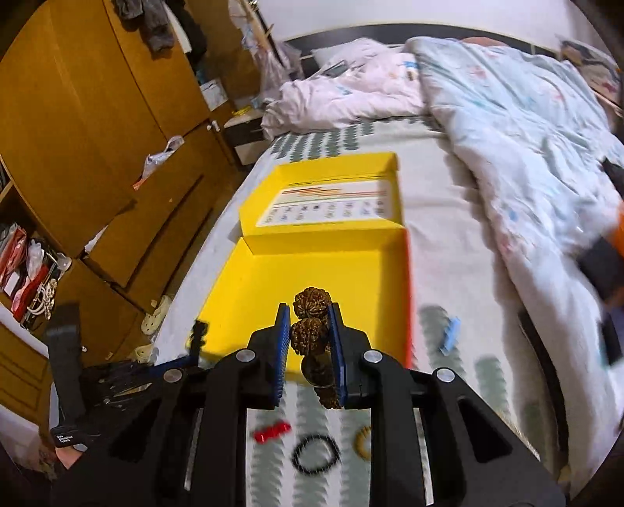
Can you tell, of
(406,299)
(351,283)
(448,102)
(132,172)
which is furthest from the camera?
(132,172)

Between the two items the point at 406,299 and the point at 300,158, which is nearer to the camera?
the point at 406,299

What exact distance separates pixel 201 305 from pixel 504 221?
23.97 inches

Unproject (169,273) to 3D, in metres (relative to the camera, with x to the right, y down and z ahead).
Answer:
(-0.707, 0.117, 1.079)

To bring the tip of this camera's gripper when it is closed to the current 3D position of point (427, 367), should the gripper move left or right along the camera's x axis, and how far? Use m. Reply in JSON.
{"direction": "right", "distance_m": 0.156}

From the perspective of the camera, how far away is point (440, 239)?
1.310 feet

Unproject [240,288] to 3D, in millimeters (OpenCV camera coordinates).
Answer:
(-133, 75, 460)

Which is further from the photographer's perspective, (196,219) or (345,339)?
(196,219)

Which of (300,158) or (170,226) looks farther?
(170,226)

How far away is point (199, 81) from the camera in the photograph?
1359 mm

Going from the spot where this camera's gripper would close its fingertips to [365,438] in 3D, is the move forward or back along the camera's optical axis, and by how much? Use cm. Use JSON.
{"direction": "forward", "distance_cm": 10.1}

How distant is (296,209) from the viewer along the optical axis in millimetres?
517

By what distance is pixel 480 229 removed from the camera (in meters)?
0.381

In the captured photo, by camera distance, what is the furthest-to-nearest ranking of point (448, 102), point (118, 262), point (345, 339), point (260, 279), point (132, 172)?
point (132, 172), point (118, 262), point (448, 102), point (260, 279), point (345, 339)

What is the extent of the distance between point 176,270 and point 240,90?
1.407 m

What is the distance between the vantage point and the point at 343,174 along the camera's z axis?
603mm

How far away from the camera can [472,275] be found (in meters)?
0.334

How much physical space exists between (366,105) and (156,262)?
44.84 inches

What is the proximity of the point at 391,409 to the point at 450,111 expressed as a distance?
0.843 m

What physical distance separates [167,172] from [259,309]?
950mm

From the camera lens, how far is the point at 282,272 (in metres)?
0.460

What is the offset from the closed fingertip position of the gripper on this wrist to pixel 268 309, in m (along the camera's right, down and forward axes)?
(-0.069, 0.064, 0.278)

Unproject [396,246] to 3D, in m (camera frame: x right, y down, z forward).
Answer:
(0.156, -0.008, 0.410)

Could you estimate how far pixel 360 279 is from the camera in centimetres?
39.6

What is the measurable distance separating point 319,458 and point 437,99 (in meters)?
1.025

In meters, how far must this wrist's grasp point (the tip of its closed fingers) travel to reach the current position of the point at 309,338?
0.021

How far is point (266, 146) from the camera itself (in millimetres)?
1529
